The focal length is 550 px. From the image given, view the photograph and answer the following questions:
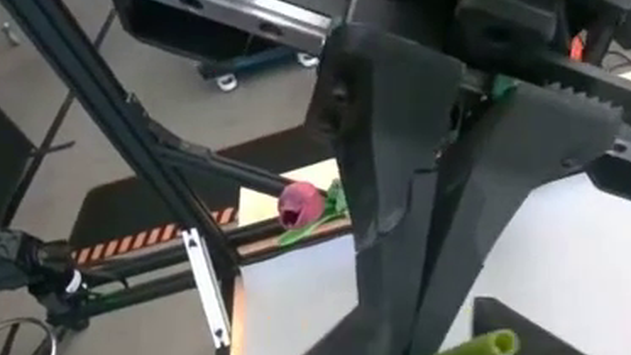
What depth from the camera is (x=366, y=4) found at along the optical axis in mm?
125

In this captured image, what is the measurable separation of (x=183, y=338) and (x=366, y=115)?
1808mm

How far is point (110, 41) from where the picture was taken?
12.996 ft

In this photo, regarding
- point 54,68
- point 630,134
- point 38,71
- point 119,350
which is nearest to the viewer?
point 630,134

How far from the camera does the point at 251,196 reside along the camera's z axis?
0.87 meters

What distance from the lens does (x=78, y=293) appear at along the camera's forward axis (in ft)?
2.65

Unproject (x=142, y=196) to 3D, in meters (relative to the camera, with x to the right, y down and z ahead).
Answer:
(-0.745, 0.090, 2.499)

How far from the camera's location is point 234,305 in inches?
28.68

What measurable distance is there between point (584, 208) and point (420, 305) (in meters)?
0.60

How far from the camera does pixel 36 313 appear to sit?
203.9 cm

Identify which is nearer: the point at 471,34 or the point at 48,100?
the point at 471,34

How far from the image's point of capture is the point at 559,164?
0.12 metres

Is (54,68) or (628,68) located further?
(628,68)

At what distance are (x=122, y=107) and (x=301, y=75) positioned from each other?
7.346 ft

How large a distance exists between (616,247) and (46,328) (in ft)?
6.01

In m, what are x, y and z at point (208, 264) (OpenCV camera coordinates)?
(-0.134, 0.112, 0.712)

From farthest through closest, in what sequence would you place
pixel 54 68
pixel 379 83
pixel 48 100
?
pixel 48 100, pixel 54 68, pixel 379 83

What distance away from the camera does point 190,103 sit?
9.630ft

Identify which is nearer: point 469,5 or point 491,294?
point 469,5

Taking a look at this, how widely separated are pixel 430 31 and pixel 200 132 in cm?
263.3

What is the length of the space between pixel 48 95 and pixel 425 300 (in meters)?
3.81

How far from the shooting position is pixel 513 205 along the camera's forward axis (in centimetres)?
12.3

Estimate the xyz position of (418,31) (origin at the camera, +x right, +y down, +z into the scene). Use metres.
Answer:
(0.024, -0.033, 0.125)
